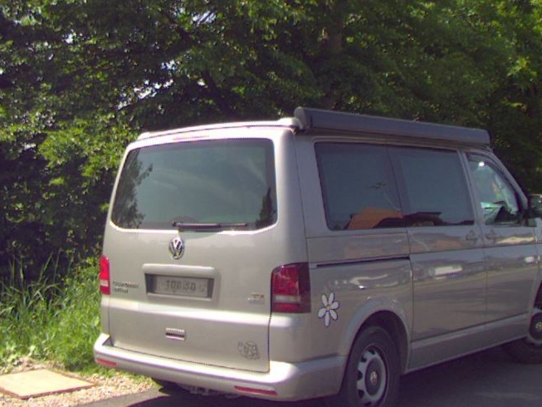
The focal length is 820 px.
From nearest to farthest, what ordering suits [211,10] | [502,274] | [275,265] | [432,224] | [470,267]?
[275,265] < [432,224] < [470,267] < [502,274] < [211,10]

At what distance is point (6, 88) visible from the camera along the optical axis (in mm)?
12149

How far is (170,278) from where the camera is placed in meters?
5.52

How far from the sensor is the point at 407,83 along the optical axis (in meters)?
11.8

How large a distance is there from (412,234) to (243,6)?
4.13 metres

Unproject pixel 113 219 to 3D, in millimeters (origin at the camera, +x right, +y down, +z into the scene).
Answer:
(-1151, 117, 5943)

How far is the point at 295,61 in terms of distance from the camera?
9554 mm

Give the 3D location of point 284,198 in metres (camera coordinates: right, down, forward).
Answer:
(0.06, -0.03, 5.01)

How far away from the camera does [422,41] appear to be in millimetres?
12355

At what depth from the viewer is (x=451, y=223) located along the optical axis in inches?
251

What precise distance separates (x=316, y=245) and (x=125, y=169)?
1592 millimetres

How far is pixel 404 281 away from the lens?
5.73 metres

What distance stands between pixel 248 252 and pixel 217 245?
203mm

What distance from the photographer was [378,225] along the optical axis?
5.55 meters

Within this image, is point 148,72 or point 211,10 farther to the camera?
point 211,10

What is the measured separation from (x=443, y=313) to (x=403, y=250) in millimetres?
692

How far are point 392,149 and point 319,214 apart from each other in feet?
3.63

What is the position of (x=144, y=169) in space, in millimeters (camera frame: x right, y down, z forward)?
(-884, -231, 5673)

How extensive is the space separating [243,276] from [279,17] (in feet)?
19.5

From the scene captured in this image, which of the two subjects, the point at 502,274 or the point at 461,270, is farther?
the point at 502,274

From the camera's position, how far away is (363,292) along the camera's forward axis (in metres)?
5.31

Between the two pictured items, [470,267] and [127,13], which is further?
[127,13]

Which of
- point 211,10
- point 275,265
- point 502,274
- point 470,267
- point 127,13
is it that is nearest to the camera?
point 275,265
